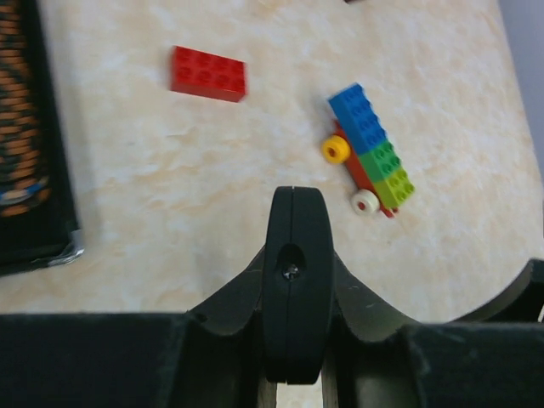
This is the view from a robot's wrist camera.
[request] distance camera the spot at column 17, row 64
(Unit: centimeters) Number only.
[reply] 23.2
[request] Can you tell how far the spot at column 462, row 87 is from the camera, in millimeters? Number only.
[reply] 550
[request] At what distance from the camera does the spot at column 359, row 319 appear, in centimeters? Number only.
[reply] 7.3
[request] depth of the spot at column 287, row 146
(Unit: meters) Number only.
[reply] 0.364
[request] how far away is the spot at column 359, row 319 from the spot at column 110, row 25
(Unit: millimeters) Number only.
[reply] 317
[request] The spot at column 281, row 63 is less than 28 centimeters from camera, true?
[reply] no
